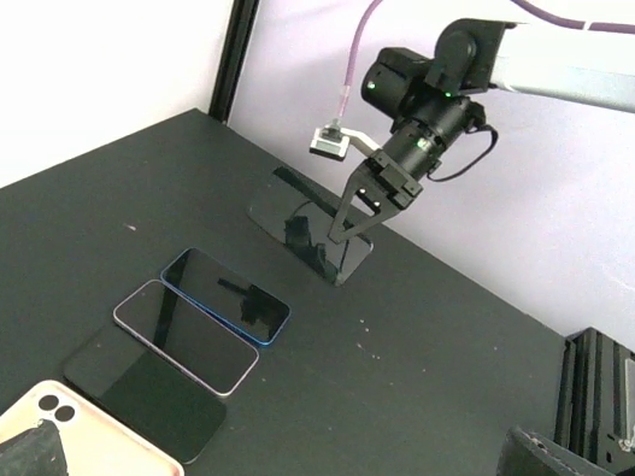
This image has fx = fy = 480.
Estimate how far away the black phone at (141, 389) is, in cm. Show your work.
Actual size ≈ 14.9 cm
Opposite edges: (81, 347), (210, 438)
Size in pixels = √((210 - 81)² + (438 - 347)²) = 158 px
Depth = focal length × actual size / size in pixels = 480 × 14.9 / 158 = 45.3 cm
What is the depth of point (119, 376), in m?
0.44
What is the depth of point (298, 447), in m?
0.46
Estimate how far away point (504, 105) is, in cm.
64.3
